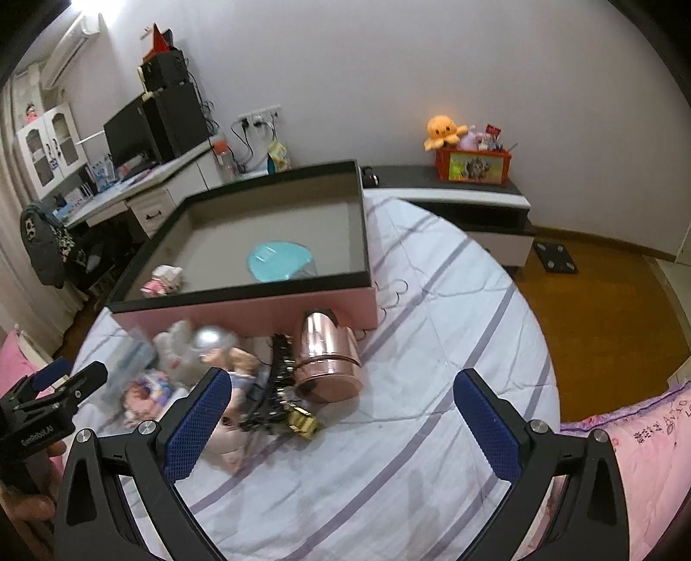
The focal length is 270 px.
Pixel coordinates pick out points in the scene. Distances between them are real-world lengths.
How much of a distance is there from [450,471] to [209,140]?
151.8 cm

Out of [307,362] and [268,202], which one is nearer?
[307,362]

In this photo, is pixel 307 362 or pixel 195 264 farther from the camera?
pixel 195 264

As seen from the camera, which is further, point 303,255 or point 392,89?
point 392,89

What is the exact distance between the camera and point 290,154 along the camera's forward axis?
1.242m

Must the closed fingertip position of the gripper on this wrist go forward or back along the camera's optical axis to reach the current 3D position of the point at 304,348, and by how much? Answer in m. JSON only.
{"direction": "forward", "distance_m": 0.040}

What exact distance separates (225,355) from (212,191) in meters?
0.300

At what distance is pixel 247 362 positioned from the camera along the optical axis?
166 mm

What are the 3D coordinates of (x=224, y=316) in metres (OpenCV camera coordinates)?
(-0.095, 0.017, 0.204)

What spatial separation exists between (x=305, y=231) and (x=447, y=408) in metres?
0.250

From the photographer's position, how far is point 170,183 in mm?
889

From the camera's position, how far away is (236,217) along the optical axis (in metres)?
0.378

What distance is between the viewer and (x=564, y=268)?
1.075 meters

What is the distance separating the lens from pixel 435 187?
994 mm

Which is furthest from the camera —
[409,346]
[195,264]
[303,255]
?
[195,264]

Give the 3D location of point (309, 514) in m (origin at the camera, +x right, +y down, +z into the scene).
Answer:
(-0.019, 0.133, 0.121)

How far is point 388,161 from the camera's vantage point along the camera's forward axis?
1.201 m

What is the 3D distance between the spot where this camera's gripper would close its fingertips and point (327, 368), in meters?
0.027

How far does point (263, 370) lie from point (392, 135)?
1.258 meters

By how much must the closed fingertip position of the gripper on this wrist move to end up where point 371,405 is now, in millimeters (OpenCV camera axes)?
(20, 37, 39)

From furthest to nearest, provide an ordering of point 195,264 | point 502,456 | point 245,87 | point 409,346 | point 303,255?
1. point 245,87
2. point 195,264
3. point 303,255
4. point 409,346
5. point 502,456

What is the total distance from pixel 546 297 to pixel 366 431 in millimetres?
1303

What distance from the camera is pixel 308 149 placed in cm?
121.4

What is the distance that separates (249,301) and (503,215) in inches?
43.87

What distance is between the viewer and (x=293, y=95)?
99.7 centimetres

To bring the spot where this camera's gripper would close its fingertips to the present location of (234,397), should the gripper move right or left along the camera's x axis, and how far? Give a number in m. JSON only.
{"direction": "left", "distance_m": 0.068}

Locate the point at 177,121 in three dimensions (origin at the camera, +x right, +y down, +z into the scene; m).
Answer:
(-0.768, -0.822, 0.875)
